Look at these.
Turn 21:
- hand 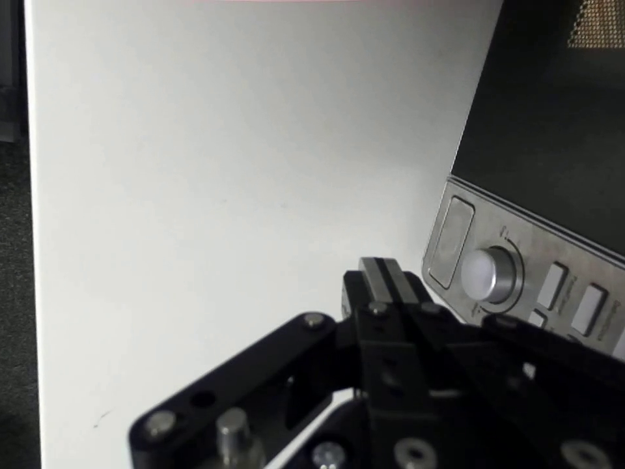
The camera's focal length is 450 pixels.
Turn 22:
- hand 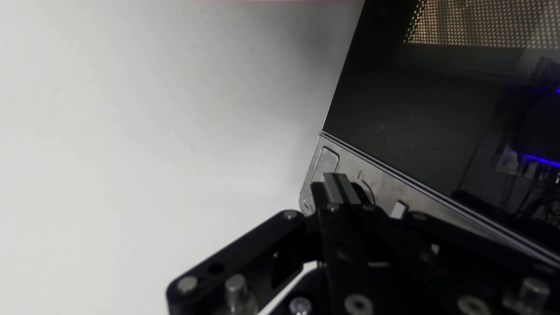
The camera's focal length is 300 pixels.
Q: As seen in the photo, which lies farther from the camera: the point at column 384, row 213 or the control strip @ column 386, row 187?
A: The control strip @ column 386, row 187.
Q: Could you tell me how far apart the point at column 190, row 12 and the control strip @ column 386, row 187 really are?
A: 186 mm
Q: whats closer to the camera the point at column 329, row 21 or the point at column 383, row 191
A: the point at column 383, row 191
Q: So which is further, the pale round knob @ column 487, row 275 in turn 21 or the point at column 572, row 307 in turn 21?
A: The pale round knob @ column 487, row 275 in turn 21 is the farther one.
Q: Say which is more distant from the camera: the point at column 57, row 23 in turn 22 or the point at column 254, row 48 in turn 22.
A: My answer is the point at column 254, row 48 in turn 22.
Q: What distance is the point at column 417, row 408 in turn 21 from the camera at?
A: Its depth is about 82 mm.
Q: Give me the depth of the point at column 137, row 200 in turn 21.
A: 281 mm, roughly.
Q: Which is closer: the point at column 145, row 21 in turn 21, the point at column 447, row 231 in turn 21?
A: It's the point at column 145, row 21 in turn 21.
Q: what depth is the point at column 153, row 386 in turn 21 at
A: I'd estimate 335 mm.
